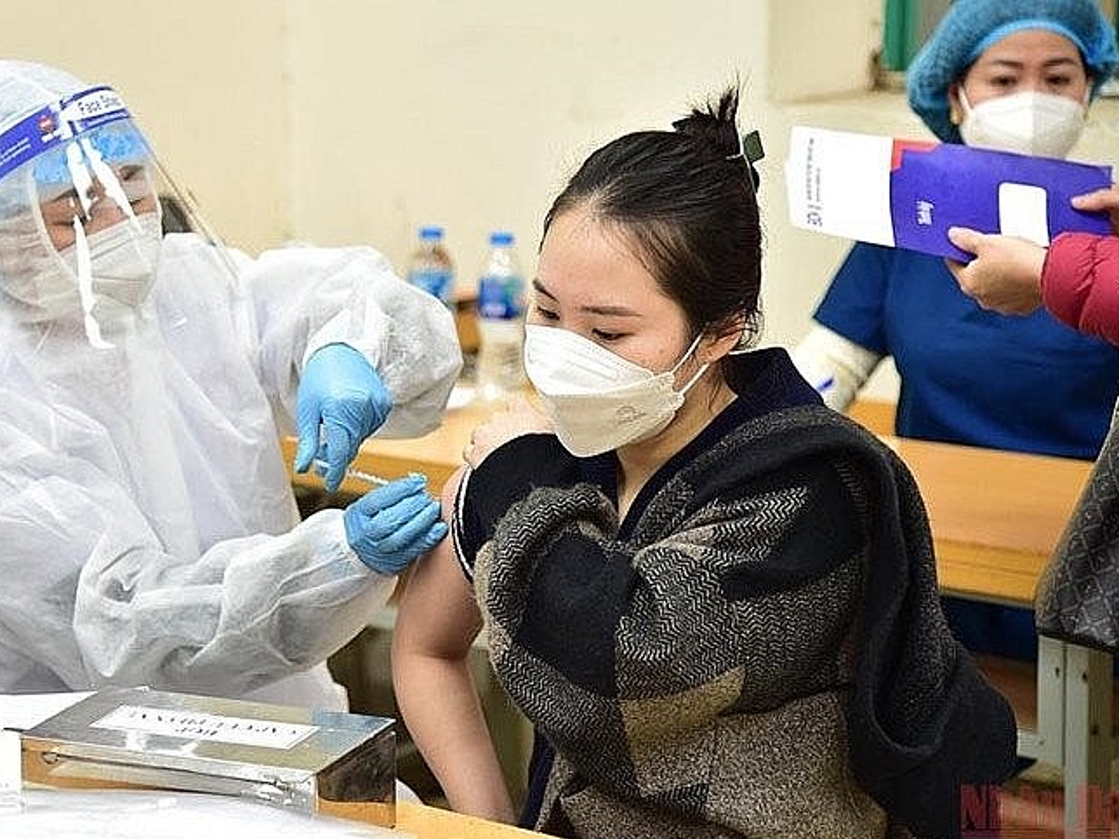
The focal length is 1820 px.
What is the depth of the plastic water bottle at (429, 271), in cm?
398.2
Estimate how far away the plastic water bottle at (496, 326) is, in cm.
361.1
